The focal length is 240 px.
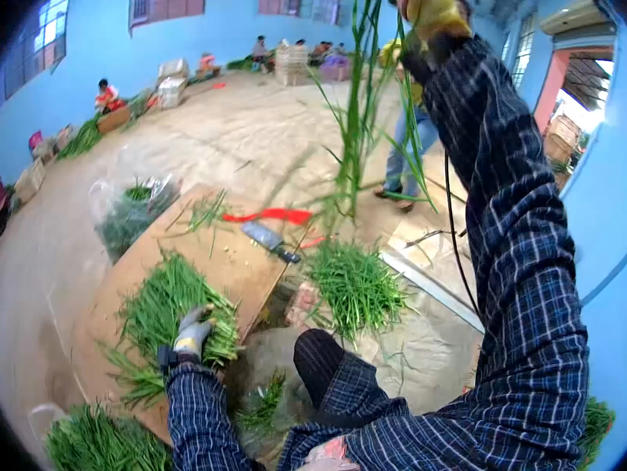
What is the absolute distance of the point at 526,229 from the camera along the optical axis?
0.14 metres

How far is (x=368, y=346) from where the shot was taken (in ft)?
3.10

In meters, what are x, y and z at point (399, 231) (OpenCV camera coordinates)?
(0.531, -0.027, 1.419)

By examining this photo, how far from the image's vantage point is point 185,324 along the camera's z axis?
19.69 inches

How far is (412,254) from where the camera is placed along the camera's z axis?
1.32 meters

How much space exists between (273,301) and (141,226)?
74.4 centimetres

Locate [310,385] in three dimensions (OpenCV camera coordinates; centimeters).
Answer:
(-1.1, 33.9, 46.9)

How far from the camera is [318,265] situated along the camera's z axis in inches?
47.26

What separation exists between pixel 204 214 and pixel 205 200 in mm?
97

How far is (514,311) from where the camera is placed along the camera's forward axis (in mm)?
132

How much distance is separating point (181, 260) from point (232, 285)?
200 millimetres

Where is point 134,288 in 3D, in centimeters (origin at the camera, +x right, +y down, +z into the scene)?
(-61.1, 17.4, 63.7)

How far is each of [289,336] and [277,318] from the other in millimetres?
215

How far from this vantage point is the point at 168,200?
1.12 metres

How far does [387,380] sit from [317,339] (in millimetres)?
570

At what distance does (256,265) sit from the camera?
2.479 feet

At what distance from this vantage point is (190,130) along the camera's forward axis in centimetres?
252.1
